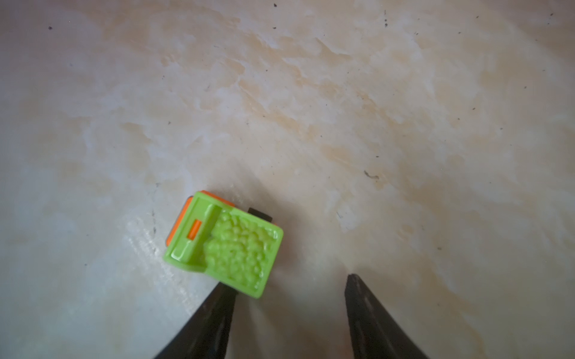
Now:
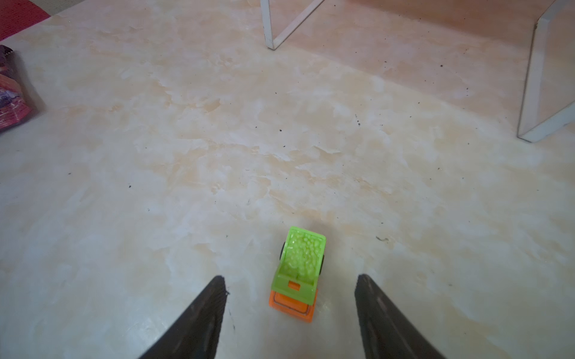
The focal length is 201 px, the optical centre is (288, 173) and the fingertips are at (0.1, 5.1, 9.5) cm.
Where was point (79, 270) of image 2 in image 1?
out of view
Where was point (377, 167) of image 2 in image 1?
[392, 86]
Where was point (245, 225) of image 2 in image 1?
[197, 115]
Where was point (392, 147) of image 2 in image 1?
[421, 67]
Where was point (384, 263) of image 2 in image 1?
[364, 204]
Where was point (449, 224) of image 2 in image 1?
[463, 179]
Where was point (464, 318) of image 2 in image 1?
[444, 288]
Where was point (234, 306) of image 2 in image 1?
[160, 207]
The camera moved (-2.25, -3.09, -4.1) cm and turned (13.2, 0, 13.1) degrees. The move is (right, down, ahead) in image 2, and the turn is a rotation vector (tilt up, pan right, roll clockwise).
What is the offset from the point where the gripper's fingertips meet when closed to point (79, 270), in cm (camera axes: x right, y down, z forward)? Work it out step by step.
In image 1: out of view, so can't triangulate
Depth ≈ 15.6 cm
Right of the camera ≈ -16.3 cm
Down from the camera ≈ 7.1 cm
From the fingertips = (right, down, depth) − fingertips = (-16.3, 7.1, 15.6) − (0.1, 5.1, 9.5) = (-16.4, 2.0, 6.1) cm
If I closed now, would that point be between the fingertips? no
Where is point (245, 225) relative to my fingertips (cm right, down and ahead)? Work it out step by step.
In image 1: (197, 115)
Lens distortion: small
Without the rotation = (197, 115) rotated by (-13.2, 0, -13.1) degrees = (194, 184)
Parallax in x = 194 − 245 = -51 px
Pixels from centre = 194 − 288 = -94 px
Depth = (focal length × move right − pixels from centre × move ahead) / parallax = (201 × (-2.25) − (-94) × (-4.1)) / (-51) = (-452.25 − 385.4) / (-51) = -837.65 / (-51) = 16.4 cm
Right of the camera ≈ -3.5 cm
Down from the camera ≈ 4.0 cm
From the fingertips = (right, down, depth) − fingertips = (-3.5, 4.0, 16.4) − (0.1, 5.1, 9.5) = (-3.6, -1.1, 6.9) cm
If I closed now, would that point be between the fingertips? no
